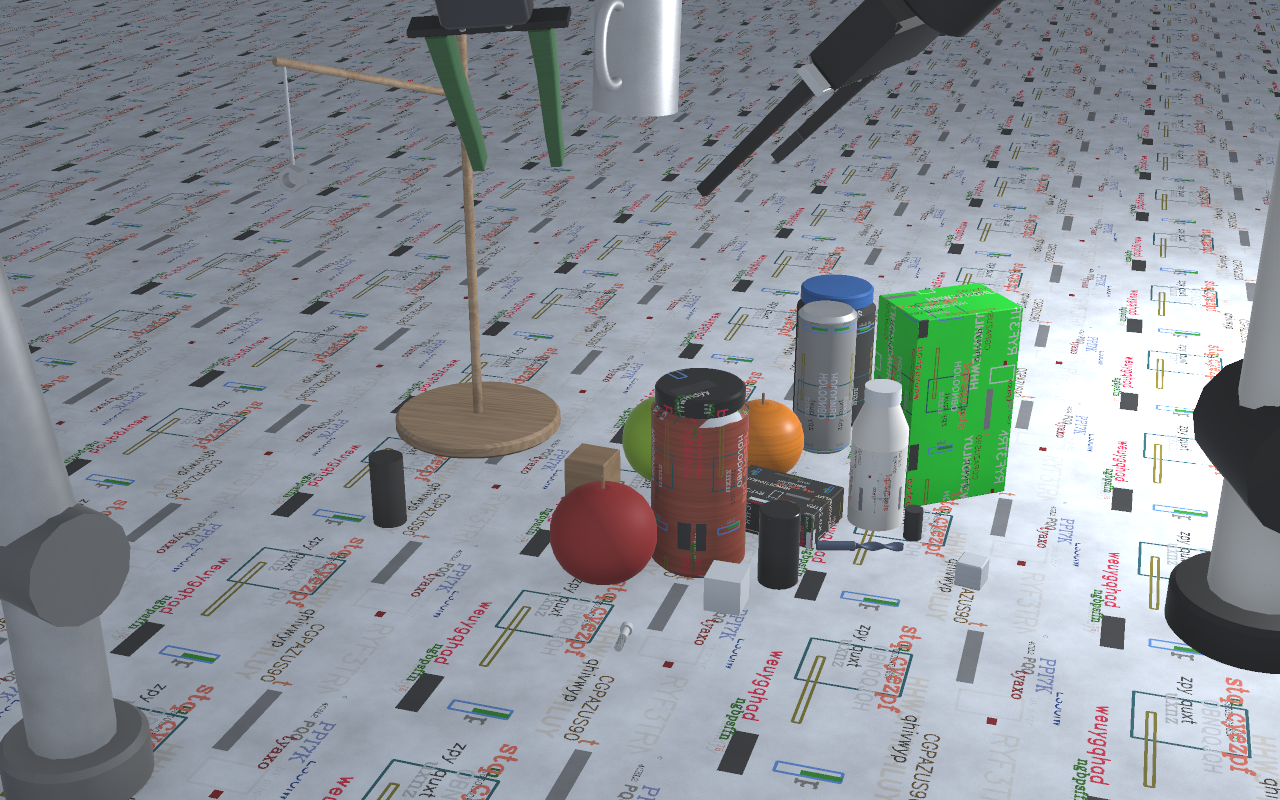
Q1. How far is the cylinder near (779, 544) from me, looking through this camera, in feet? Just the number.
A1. 3.9

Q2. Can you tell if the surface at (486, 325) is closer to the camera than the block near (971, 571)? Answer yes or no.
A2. no

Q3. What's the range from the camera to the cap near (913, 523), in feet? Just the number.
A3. 4.1

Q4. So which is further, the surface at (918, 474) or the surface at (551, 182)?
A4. surface at (551, 182)

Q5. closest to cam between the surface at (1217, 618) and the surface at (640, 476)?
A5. surface at (1217, 618)

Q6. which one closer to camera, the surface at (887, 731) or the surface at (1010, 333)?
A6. surface at (887, 731)

